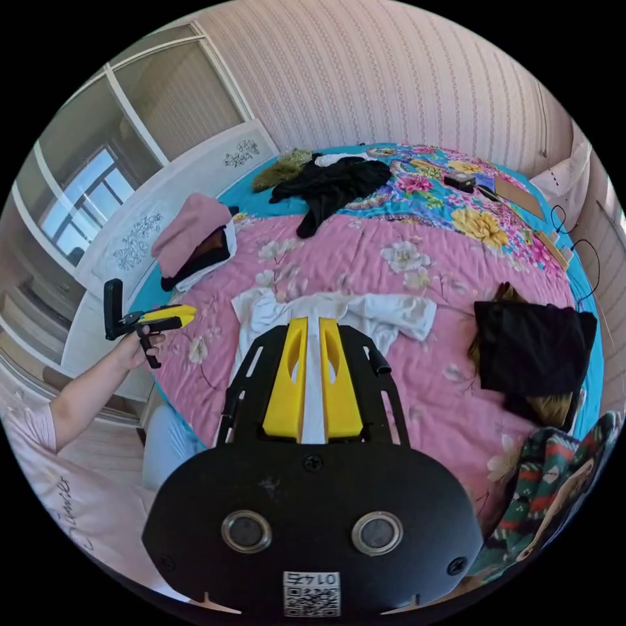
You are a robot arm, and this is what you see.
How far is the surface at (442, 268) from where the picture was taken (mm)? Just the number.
321

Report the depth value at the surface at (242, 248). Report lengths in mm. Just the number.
569

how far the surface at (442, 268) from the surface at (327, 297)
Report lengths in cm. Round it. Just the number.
26

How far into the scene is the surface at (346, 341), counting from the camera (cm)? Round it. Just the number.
10

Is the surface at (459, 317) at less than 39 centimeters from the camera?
yes

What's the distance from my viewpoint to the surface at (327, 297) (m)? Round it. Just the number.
0.38

